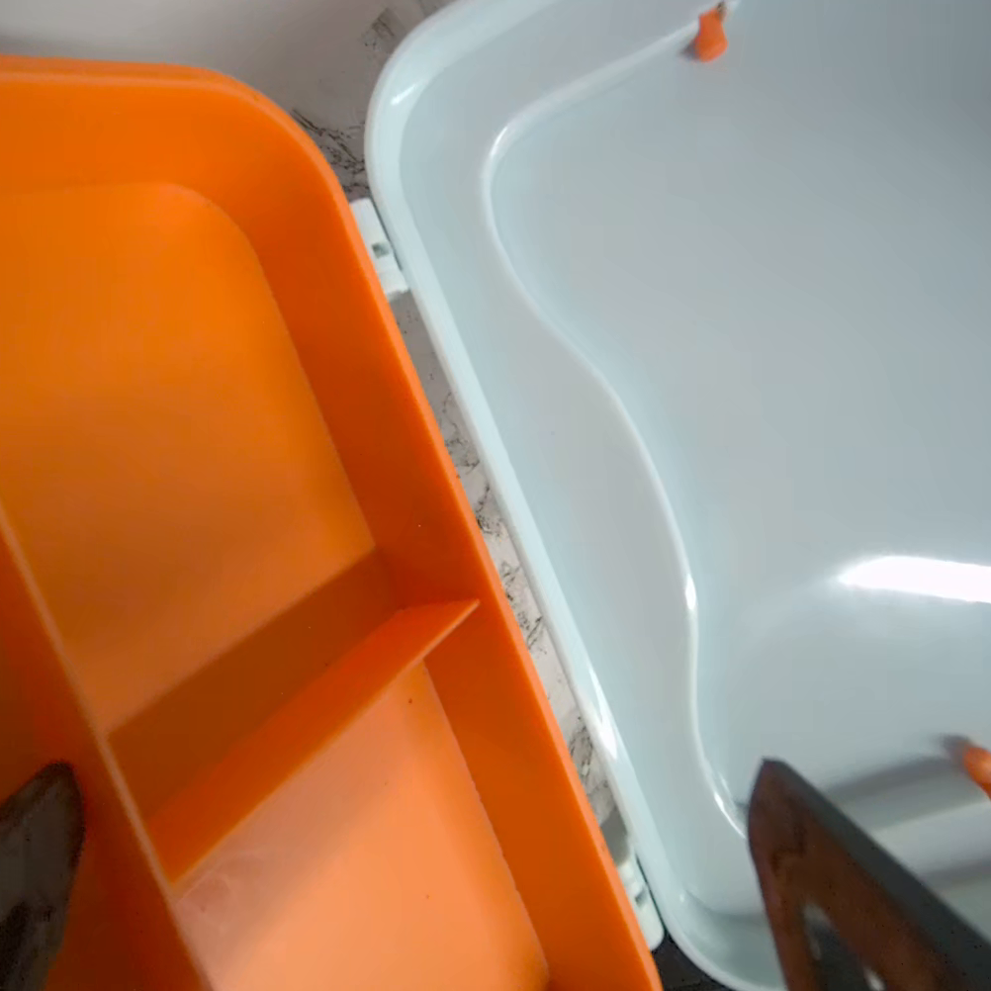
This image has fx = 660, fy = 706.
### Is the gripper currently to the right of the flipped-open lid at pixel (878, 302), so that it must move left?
no

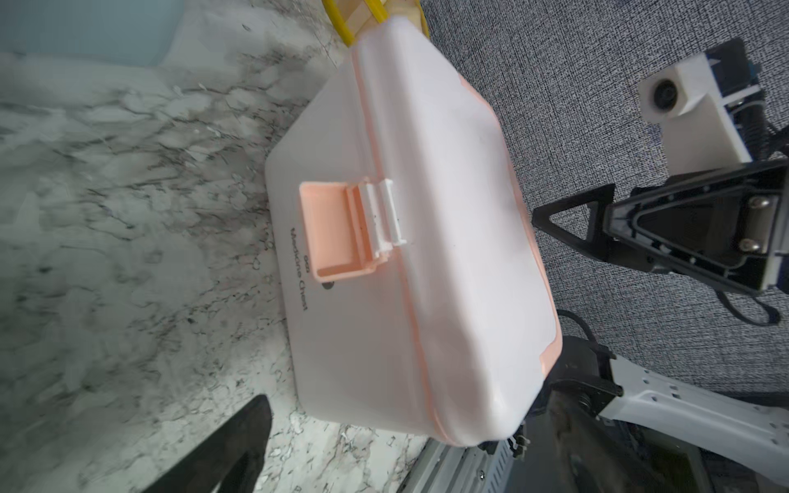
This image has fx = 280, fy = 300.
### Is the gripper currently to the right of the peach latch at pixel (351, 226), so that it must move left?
yes

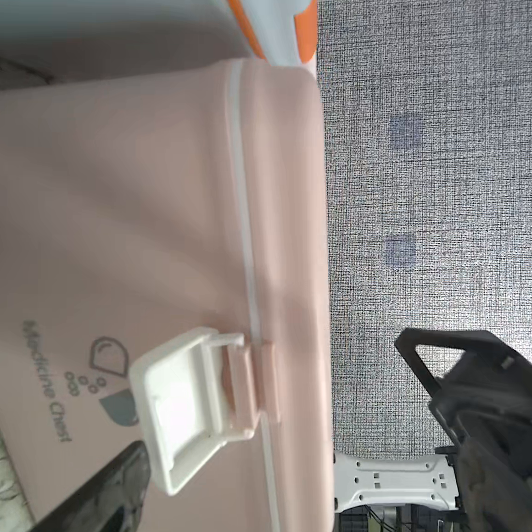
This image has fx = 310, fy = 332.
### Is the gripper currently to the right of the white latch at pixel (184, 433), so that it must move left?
yes

